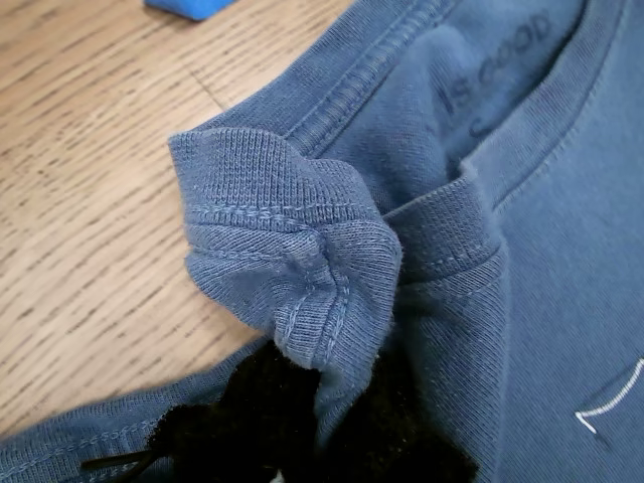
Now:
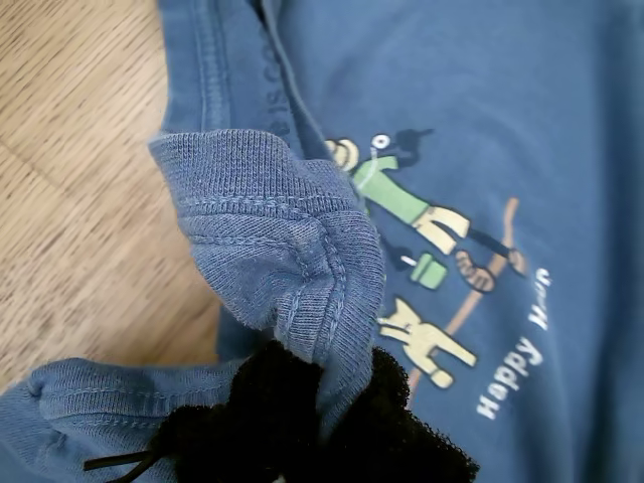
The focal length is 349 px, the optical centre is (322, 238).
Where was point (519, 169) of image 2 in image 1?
out of view
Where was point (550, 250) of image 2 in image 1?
out of view
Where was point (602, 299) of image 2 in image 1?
out of view
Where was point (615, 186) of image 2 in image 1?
out of view
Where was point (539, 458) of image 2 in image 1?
out of view
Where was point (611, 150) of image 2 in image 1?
out of view
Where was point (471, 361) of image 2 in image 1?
out of view
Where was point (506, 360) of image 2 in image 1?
out of view
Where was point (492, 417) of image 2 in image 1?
out of view
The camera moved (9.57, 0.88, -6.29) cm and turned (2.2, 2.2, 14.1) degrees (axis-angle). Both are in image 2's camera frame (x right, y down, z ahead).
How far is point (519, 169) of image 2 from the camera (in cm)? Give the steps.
Match in image 1: out of view, so can't triangulate
Depth by eye ≈ 16.0 cm
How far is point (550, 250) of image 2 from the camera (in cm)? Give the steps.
Match in image 1: out of view, so can't triangulate
Depth by eye ≈ 15.8 cm
